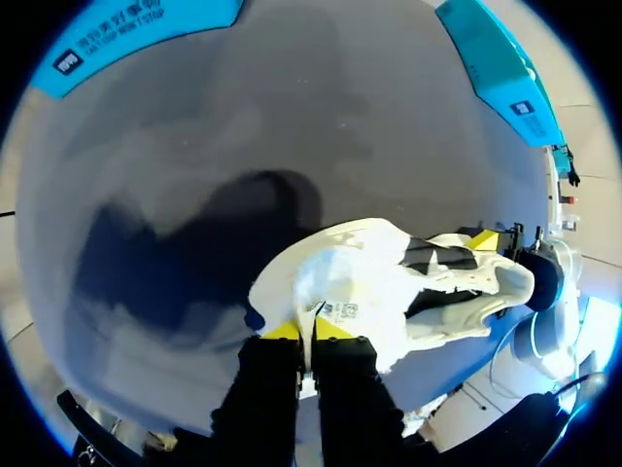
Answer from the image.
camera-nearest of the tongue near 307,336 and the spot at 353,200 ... the tongue near 307,336
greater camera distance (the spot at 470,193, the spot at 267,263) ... the spot at 470,193
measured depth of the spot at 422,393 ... 270 millimetres
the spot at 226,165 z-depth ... 162 millimetres
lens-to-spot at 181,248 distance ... 162 millimetres
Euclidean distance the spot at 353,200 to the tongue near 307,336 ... 132 millimetres
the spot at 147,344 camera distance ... 161 millimetres
